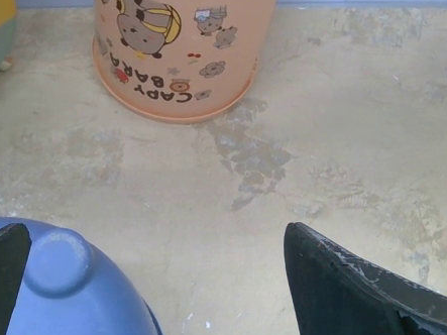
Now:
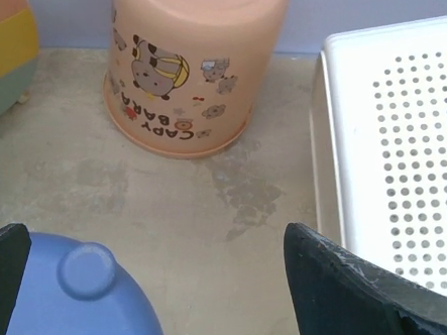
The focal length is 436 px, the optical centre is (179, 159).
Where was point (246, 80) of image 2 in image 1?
[247, 31]
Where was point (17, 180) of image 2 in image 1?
[3, 154]
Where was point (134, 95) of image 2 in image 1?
[123, 55]
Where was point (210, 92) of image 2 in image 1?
[207, 47]
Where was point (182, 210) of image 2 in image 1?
[182, 179]
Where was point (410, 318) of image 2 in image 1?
on the gripper
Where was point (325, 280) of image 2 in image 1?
on the gripper
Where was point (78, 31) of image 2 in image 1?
out of view
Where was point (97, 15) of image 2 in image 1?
out of view
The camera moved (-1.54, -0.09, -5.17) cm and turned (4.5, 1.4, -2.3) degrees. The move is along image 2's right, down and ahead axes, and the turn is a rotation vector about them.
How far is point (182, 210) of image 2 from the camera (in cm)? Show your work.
Match in image 1: (182, 179)
Lens distortion: small
Without the rotation = (182, 179) rotated by (-4.5, -1.4, 2.3) degrees = (170, 213)
Shift in x = 170 - 182 = -12 px
Pixels from centre = 170 - 179 = -9 px
Depth = (focal length × move right - pixels from centre × move ahead) / shift = (436 × (-1.54) - (-9) × (-5.17)) / (-12) = (-671.44 - 46.53) / (-12) = -717.97 / (-12) = 59.8 cm
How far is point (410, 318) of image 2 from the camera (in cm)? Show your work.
Match in image 1: it moves with the camera, so can't triangulate
Estimated depth ≈ 7.1 cm
